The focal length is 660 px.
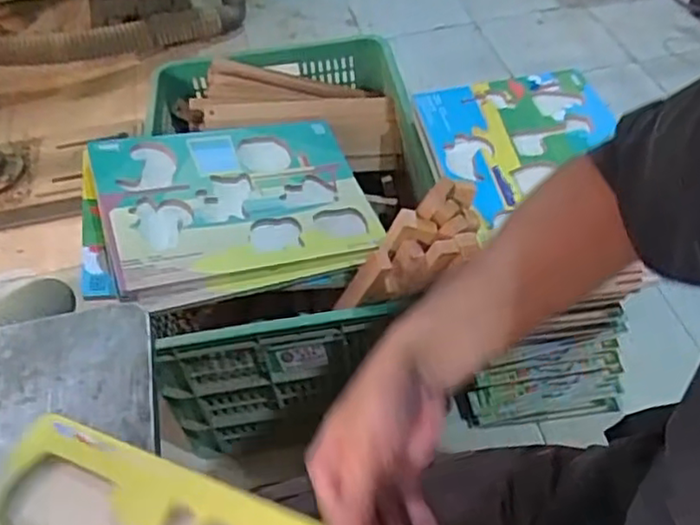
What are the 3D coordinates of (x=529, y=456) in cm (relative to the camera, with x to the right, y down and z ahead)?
(14.6, 15.8, 53.7)

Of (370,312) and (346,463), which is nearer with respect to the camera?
(346,463)

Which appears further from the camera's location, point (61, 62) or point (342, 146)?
point (61, 62)

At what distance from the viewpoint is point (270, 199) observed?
0.891m

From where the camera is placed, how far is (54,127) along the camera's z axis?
154.6 cm

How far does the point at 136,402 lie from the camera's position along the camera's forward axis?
45.1 centimetres

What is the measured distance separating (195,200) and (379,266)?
0.290m

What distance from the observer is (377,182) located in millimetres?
1055

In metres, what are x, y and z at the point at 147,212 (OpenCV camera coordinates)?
(-0.256, -0.063, 0.838)

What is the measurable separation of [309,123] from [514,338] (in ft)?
2.119

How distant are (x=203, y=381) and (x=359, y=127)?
1.570 feet

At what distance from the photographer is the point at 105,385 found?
0.459 meters

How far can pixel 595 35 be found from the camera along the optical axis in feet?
5.353

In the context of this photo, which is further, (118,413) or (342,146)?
(342,146)

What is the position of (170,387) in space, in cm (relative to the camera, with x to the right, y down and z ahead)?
(-22.5, 15.7, 83.0)

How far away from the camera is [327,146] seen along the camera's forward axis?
0.988 m

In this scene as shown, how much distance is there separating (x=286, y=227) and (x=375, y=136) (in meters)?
0.274

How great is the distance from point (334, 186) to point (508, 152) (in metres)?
0.245

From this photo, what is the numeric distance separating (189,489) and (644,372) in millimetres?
775

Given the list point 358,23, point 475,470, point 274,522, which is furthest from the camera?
point 358,23

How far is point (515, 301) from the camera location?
43.9 centimetres

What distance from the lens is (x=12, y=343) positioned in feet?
1.590

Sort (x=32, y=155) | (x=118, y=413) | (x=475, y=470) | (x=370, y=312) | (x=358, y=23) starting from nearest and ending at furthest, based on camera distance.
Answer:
(x=118, y=413) → (x=475, y=470) → (x=370, y=312) → (x=32, y=155) → (x=358, y=23)
